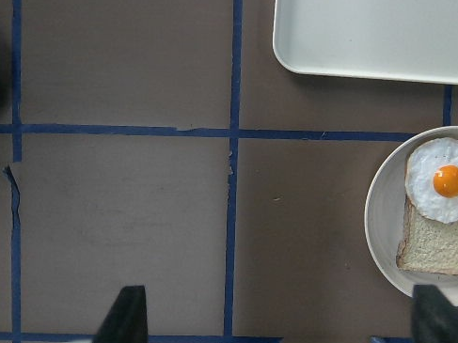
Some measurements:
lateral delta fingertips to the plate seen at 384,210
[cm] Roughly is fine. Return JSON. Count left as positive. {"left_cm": -14}
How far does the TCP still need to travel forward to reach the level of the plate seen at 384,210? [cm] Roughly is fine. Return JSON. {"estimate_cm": 32}
